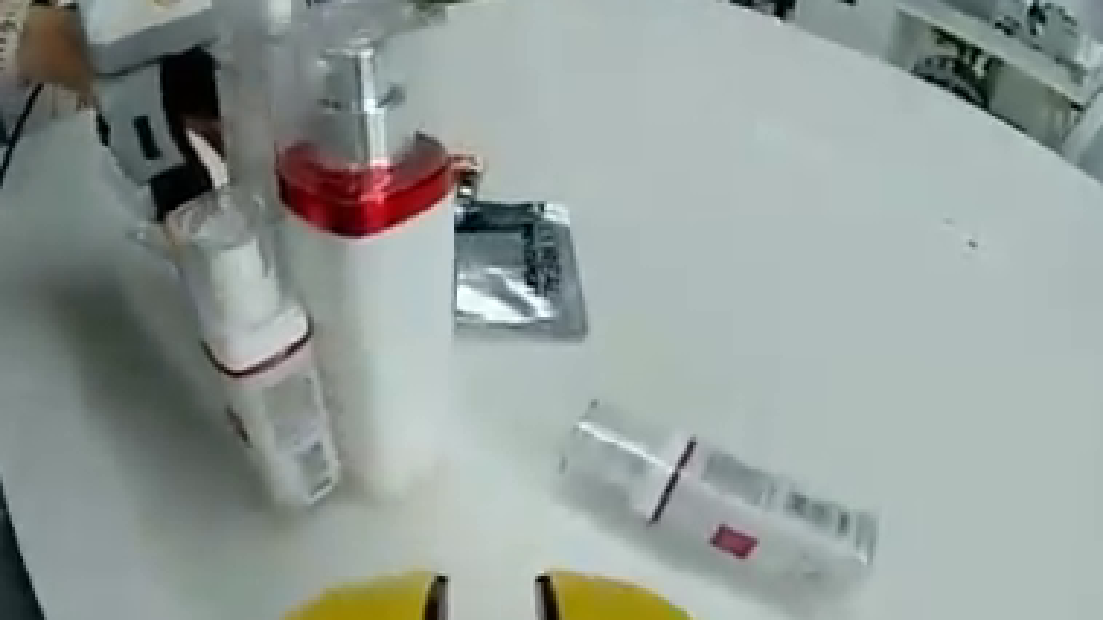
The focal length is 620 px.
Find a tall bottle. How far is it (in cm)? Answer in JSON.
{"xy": [368, 184], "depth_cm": 14.2}
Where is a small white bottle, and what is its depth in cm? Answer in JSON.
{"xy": [257, 330], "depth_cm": 15.3}
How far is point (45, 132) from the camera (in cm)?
47.4
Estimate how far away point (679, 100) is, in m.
0.543
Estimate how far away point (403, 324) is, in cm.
16.5
